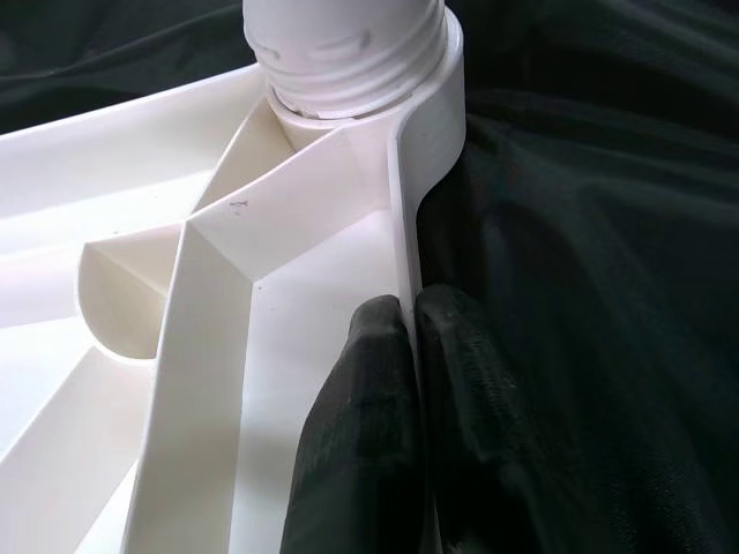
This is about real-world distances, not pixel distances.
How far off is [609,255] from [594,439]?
1.49 inches

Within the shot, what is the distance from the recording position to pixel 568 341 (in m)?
0.092

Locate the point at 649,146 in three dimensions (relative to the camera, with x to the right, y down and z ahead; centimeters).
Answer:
(6.4, -3.0, 11.0)

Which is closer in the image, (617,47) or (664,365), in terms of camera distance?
(664,365)

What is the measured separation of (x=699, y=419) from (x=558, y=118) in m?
0.079

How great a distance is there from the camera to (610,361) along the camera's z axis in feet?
0.282

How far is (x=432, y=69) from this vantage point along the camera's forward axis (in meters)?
0.097

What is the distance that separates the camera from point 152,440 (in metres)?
0.075

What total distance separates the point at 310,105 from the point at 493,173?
0.047 m

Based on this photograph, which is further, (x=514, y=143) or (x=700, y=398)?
(x=514, y=143)

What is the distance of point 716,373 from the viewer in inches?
3.21

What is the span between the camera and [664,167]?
0.106 meters

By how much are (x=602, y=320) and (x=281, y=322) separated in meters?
0.068

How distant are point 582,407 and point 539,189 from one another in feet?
0.163

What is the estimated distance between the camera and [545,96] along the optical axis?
0.421ft

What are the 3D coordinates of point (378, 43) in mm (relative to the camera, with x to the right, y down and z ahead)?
(1, -45, 92)

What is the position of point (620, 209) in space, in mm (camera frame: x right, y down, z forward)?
(53, -14, 102)

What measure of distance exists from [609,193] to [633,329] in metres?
0.033

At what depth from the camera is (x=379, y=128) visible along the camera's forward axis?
0.351ft

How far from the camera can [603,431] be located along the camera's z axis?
0.262ft

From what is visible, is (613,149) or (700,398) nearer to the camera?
(700,398)
